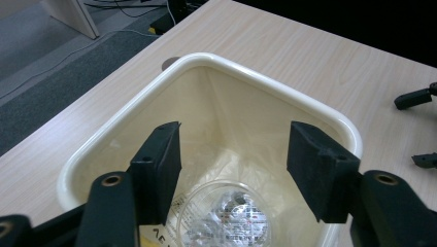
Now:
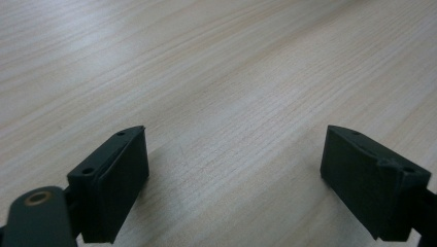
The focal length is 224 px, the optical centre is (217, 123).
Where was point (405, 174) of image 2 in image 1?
on the gripper
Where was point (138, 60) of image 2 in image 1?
out of view
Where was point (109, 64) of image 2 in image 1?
out of view
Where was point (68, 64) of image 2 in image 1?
out of view
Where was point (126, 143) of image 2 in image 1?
on the gripper
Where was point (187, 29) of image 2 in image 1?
out of view
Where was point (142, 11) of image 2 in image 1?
out of view
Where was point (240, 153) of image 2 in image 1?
out of view
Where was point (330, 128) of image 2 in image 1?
on the gripper
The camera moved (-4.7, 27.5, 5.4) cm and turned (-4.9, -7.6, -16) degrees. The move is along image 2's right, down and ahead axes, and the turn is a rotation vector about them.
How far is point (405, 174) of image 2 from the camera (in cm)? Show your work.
Match in image 1: it moves with the camera, so can't triangulate
Depth by eye ≈ 5.7 cm
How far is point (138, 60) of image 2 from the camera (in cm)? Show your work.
Match in image 1: out of view, so can't triangulate
Depth by eye ≈ 13.5 cm
